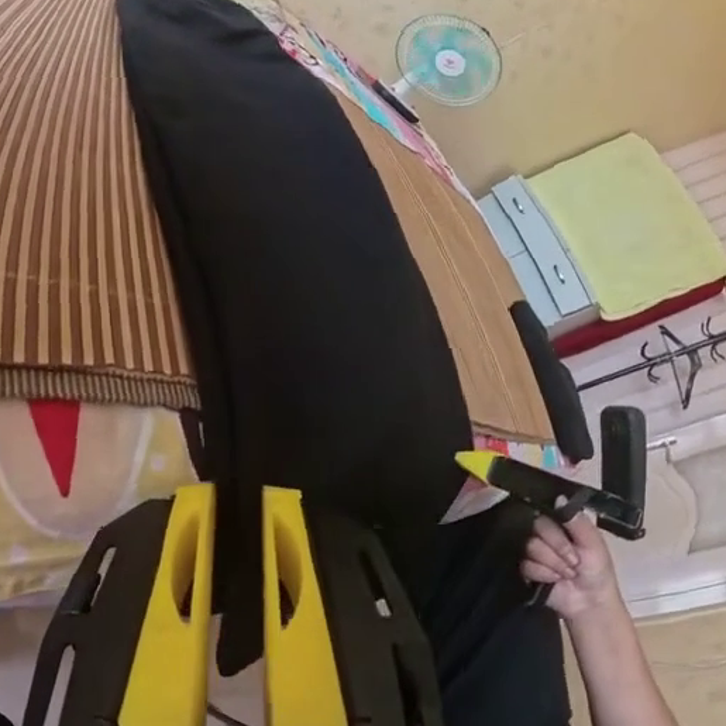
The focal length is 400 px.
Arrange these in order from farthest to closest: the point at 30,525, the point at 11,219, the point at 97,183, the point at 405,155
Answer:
the point at 405,155 > the point at 97,183 > the point at 11,219 > the point at 30,525

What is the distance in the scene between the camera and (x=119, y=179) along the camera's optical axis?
0.27 m

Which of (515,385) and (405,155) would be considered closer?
(515,385)

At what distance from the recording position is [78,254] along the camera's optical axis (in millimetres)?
209

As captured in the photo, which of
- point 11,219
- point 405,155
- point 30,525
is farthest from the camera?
point 405,155

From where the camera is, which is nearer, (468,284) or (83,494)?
(83,494)

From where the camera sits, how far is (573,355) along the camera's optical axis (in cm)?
333.4

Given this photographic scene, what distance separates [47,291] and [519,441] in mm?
855

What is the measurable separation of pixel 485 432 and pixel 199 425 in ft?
1.69

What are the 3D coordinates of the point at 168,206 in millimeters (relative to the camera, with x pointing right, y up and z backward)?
(-136, 129, -280)

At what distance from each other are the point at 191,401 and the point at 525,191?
3.42 meters

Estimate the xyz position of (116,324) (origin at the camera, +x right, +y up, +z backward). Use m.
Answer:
(-0.140, 0.031, -0.207)

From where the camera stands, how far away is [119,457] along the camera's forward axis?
184mm

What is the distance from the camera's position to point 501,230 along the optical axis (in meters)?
3.10

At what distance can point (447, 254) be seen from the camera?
101.0 cm

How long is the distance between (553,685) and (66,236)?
837 millimetres

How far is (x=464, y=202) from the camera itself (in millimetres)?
1725

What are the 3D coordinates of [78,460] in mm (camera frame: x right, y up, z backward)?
(-145, -42, -164)

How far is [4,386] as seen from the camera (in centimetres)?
13.7

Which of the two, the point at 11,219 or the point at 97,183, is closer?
the point at 11,219

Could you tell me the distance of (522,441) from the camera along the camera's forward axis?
2.825ft

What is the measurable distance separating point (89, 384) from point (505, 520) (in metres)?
0.77

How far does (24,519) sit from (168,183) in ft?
0.89
